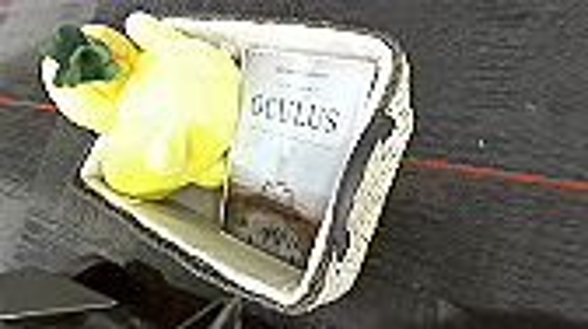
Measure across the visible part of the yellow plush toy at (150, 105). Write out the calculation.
Actual size ≈ 19.4 cm
Edges: (73, 121), (234, 88)
Apparent size = √((234 − 73)² + (121 − 88)²) = 164 px
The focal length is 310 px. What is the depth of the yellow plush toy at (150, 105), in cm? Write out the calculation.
Depth = focal length × actual size ÷ apparent size = 310 × 19.4 ÷ 164 = 36.7 cm
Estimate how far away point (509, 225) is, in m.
0.37
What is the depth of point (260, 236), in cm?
41.6
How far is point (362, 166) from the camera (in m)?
0.25
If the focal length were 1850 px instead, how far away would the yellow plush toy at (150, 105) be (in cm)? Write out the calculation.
Depth = focal length × actual size ÷ apparent size = 1850 × 19.4 ÷ 164 = 218.8 cm
